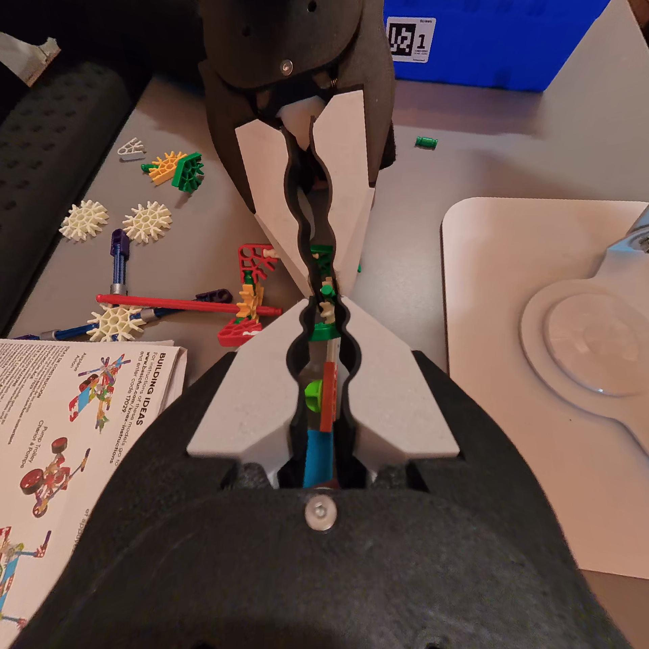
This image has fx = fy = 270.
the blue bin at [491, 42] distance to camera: 22.6 centimetres
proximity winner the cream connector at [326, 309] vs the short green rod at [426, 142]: the cream connector
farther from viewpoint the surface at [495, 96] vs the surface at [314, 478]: the surface at [495, 96]
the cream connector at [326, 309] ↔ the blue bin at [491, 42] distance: 27.5 centimetres
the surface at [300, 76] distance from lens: 12.3 centimetres
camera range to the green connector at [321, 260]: 16.5 centimetres
